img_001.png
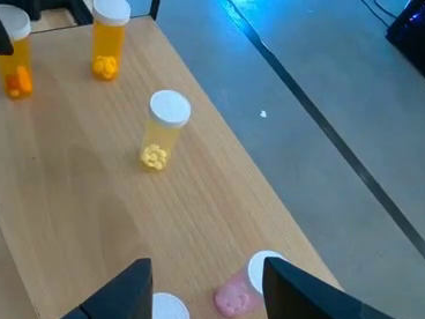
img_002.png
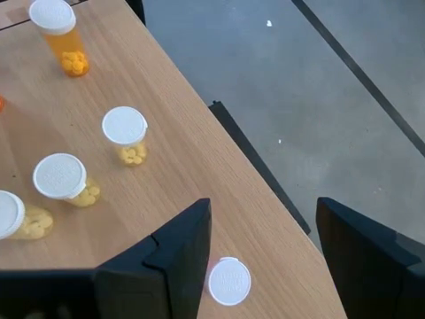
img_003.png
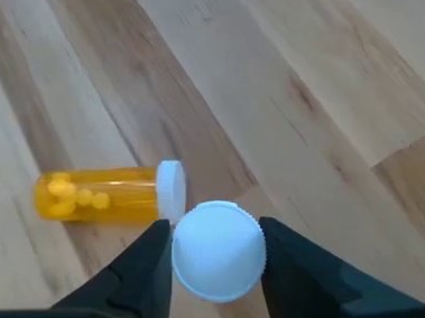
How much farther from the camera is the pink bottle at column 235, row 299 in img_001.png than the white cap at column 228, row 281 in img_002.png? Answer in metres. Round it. 0.07 m.
